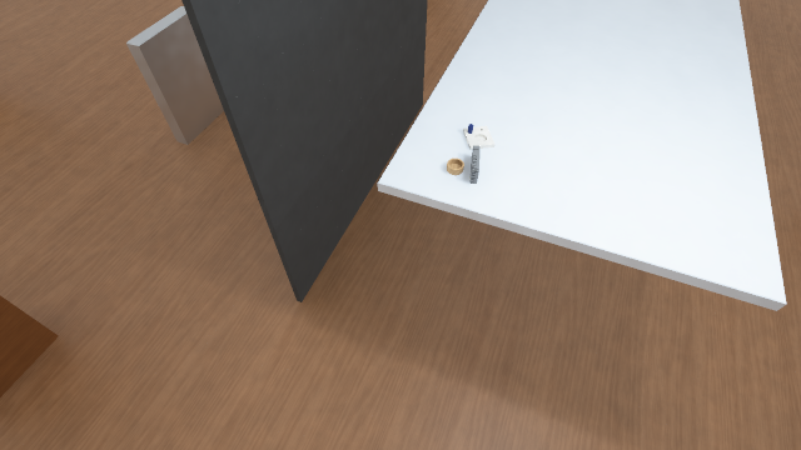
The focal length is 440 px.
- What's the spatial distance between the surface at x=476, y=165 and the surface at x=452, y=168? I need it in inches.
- roughly 2 inches
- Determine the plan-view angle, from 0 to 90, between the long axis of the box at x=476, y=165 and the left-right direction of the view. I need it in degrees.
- roughly 82°
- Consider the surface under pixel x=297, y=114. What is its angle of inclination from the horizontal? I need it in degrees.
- roughly 90°
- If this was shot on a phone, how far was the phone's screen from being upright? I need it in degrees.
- roughly 52°
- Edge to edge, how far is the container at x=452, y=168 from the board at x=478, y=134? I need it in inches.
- roughly 2 inches
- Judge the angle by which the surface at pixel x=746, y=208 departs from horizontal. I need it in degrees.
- roughly 0°
